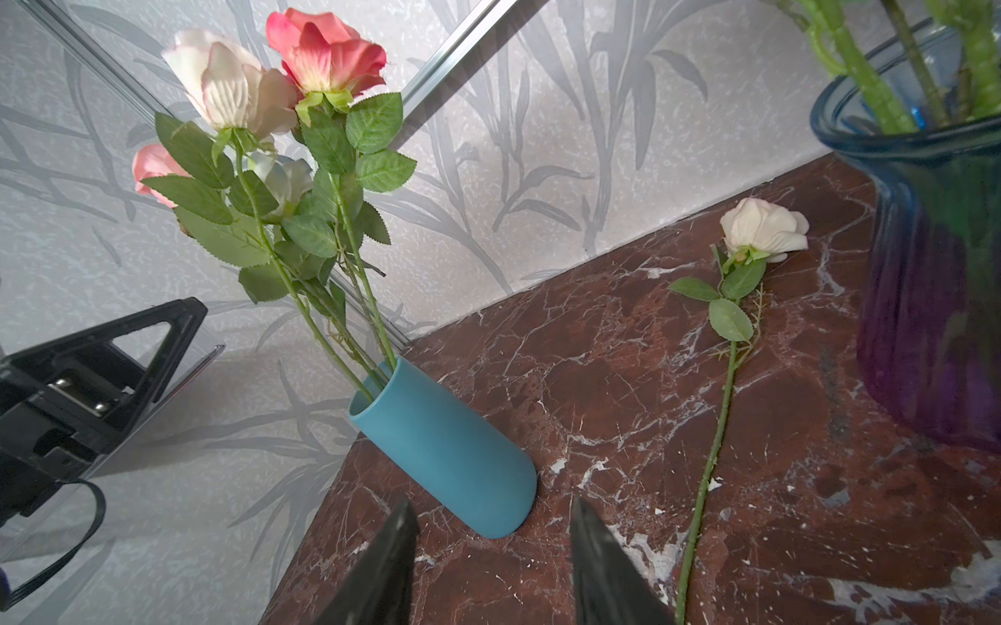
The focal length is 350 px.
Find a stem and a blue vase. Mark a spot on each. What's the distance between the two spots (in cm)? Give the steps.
Stem: at (731, 370), depth ≈ 34.6 cm
Blue vase: at (439, 441), depth ≈ 33.2 cm
Gap in the image plane ≈ 29.2 cm
Depth gap = 34.6 − 33.2 = 1.4 cm
Straight-line distance = √(gap in the image plane² + depth gap²) = √(29.2² + 1.4²) = 29.2 cm
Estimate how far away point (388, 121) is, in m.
0.30
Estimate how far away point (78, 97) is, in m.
0.65
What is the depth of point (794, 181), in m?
0.46
